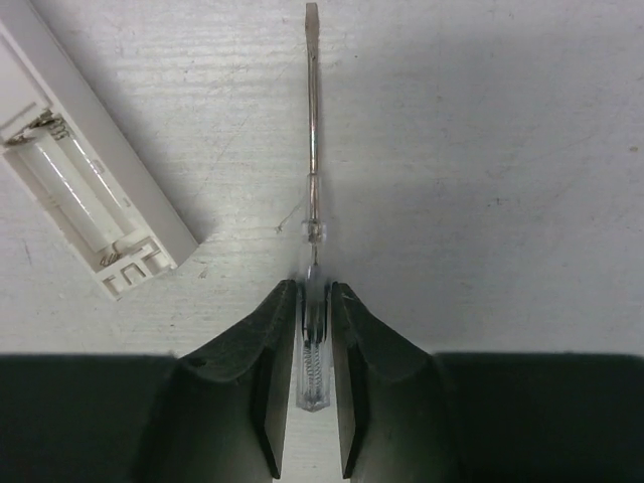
Prompt: At which pixel can you see the white remote, and how far away, in centimetres?
Response: (86, 191), 13 centimetres

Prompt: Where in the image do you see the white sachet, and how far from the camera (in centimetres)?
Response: No white sachet in view, so I can't say.

